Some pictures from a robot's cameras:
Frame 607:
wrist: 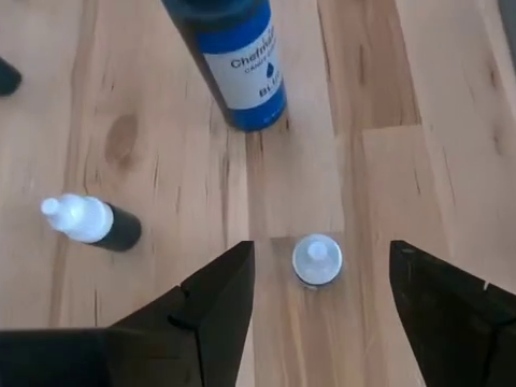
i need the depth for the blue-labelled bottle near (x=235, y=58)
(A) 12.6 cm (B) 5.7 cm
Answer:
A
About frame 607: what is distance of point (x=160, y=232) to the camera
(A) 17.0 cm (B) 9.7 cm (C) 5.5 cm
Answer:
A
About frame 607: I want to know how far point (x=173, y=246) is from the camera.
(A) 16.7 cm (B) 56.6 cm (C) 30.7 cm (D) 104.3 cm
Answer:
A
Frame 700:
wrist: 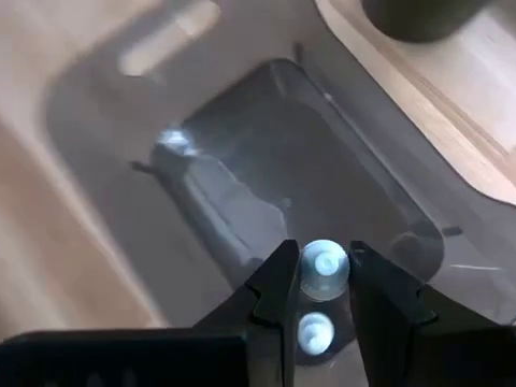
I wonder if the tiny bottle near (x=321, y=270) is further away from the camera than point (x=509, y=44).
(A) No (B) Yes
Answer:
A
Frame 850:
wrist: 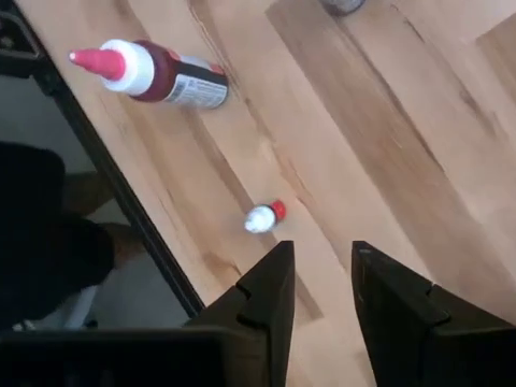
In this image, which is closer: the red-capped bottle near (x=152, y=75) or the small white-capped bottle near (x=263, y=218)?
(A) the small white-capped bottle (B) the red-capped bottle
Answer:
B
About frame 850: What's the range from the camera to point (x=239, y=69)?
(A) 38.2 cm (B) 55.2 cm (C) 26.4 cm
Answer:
C
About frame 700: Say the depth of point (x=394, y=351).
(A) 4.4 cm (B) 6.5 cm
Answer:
B
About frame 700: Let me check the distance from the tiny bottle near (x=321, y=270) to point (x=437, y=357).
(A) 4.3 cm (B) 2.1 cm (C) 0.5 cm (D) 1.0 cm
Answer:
A
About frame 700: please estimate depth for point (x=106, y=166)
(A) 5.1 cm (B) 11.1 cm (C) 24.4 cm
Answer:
C
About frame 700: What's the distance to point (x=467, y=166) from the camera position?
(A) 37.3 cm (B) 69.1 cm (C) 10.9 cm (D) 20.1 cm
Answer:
D
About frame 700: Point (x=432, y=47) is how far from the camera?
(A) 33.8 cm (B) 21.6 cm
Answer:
B
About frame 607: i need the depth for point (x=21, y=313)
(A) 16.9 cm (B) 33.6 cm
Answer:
A
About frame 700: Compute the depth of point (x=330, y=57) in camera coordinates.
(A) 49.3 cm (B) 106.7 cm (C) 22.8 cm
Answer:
C
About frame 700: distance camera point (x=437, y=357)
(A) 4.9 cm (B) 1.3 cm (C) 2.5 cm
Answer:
A
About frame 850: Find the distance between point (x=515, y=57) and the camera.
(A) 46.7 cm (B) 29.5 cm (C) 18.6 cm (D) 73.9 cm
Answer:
C
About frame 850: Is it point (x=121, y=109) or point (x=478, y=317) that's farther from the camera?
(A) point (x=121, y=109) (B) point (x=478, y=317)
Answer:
A
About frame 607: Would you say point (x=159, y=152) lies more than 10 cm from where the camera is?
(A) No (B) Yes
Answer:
B
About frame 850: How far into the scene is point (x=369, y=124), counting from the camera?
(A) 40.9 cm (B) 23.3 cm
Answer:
B
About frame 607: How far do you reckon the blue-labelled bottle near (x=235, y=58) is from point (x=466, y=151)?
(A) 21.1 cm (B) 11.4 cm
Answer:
B
